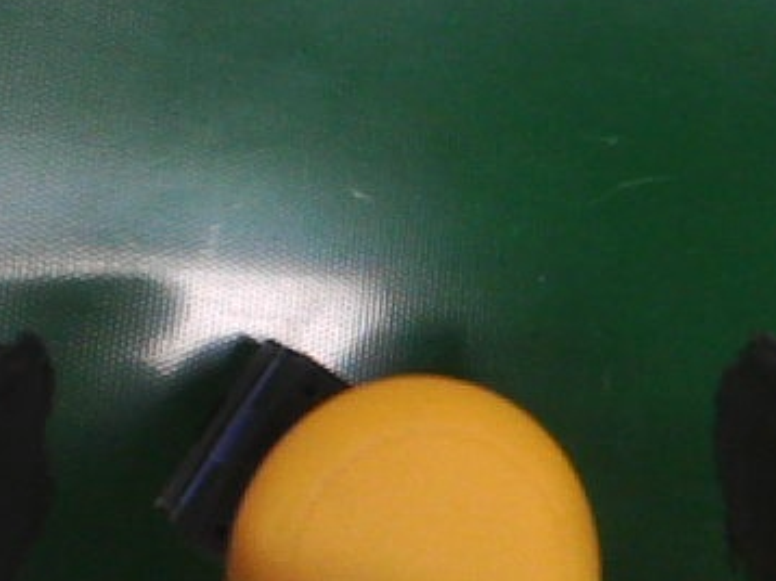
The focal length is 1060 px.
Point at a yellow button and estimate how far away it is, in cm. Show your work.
Pixel: (415, 553)
Opposite edges: (228, 557), (599, 557)
Apparent size = 599 − 228 = 371 px
Actual size ≈ 4.1 cm
Depth = focal length × actual size ÷ apparent size = 1060 × 4.1 ÷ 371 = 11.7 cm
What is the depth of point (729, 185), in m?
0.203
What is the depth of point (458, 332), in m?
0.186
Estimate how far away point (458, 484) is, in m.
0.115
